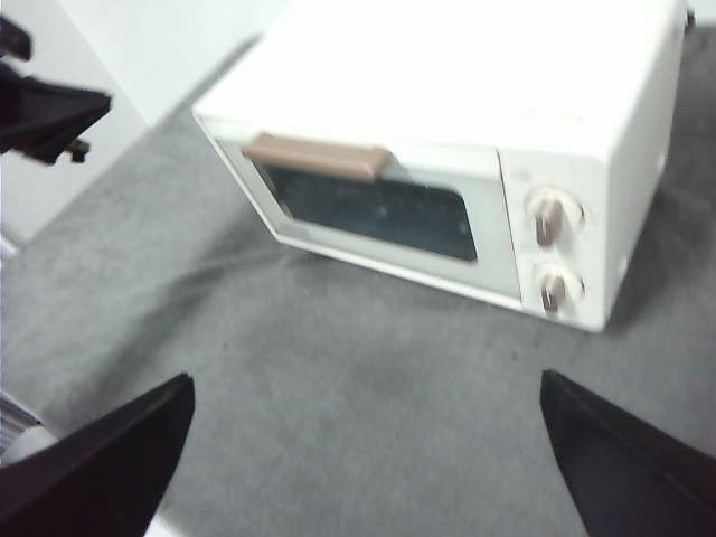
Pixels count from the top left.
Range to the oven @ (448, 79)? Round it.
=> Roughly 14 in from the viewpoint.
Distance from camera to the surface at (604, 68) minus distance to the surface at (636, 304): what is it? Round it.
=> That's about -4 in.
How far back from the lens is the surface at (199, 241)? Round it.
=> Roughly 27 in.
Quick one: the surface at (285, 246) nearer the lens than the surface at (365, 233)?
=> no
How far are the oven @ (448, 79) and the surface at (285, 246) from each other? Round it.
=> 13 in or so.
